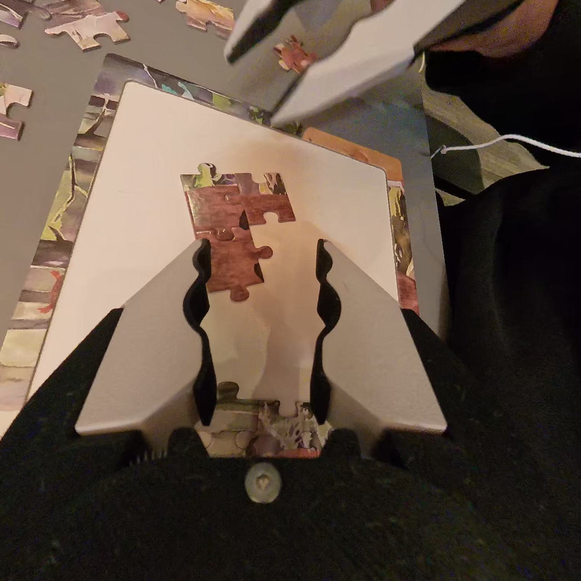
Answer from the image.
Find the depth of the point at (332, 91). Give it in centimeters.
I'd say 13.2 cm.
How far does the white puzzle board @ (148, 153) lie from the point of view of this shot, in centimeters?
I'd say 15.8 cm.
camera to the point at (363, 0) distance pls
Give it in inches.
That's 11.8 in.
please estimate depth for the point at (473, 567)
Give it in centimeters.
Roughly 4.6 cm.
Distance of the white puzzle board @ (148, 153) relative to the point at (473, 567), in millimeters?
Just about 190 mm.
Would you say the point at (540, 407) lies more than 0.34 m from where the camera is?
nope
